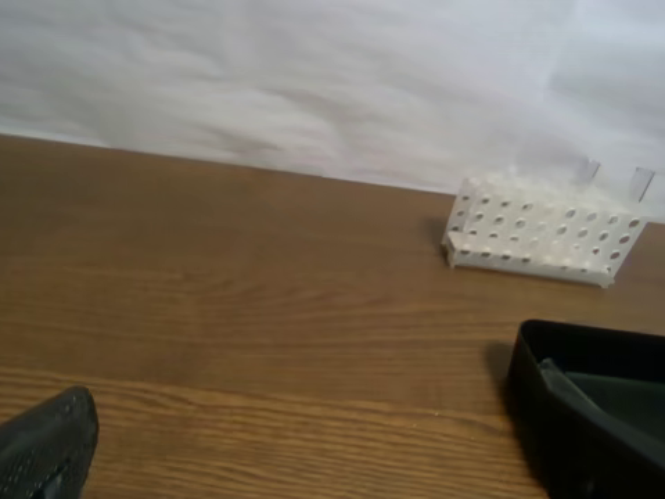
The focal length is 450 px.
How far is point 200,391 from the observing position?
300 mm

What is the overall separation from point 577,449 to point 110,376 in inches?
11.64

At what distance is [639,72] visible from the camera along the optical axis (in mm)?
574

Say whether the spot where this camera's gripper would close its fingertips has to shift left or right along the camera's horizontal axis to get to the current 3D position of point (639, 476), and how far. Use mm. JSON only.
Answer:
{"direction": "right", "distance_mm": 49}

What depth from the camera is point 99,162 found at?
57.0cm

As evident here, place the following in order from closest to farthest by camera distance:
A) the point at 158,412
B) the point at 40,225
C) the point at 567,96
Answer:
the point at 158,412 < the point at 40,225 < the point at 567,96

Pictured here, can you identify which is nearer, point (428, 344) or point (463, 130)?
point (428, 344)

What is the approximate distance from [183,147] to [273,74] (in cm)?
16.2

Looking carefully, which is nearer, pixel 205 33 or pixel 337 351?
pixel 337 351

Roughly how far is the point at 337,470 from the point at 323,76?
46.1 cm

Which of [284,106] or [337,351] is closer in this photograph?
[337,351]

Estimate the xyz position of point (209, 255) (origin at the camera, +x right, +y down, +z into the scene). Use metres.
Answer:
(-0.120, 0.006, 0.434)

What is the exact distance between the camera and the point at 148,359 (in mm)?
315

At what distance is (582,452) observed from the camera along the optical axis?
0.261ft

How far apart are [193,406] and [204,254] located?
0.179 m

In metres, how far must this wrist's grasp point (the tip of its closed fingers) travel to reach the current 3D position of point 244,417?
0.213

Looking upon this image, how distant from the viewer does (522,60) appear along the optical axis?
0.563m

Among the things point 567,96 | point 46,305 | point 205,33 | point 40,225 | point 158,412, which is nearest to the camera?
point 158,412

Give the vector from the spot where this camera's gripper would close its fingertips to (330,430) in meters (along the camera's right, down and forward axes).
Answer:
(0.003, 0.082, 0.195)

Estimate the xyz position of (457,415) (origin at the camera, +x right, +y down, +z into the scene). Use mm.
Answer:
(88, 117, 319)

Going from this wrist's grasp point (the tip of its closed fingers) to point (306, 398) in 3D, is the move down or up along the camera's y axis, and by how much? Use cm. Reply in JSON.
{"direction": "down", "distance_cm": 6.7}

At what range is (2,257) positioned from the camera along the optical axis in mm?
383

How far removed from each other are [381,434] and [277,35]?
1.524ft

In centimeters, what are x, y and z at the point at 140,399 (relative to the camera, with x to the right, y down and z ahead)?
(-12.6, 9.8, 28.7)

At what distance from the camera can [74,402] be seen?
88mm

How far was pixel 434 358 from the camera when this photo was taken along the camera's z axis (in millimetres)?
364

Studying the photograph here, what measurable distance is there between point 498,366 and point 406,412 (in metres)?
0.100
